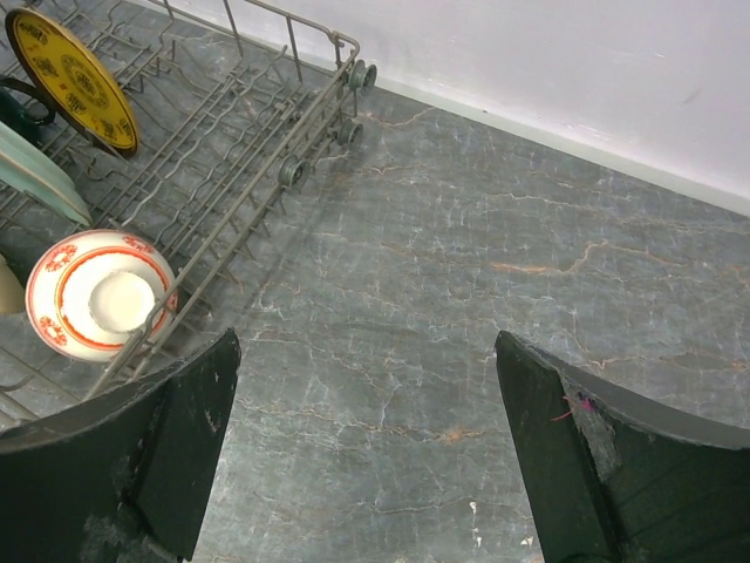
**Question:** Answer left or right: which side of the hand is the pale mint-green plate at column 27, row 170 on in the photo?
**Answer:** left

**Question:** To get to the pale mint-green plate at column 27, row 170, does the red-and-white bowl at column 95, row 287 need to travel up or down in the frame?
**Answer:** up

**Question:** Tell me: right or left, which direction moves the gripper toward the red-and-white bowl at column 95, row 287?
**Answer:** left

